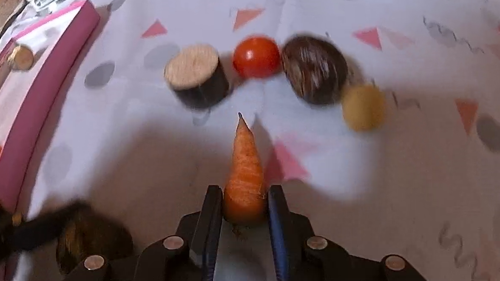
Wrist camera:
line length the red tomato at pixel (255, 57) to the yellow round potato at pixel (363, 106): 6.9 centimetres
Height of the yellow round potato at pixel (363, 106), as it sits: 1.9 centimetres
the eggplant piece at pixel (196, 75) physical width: 3.2 centimetres
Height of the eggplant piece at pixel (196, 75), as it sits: 2.4 centimetres
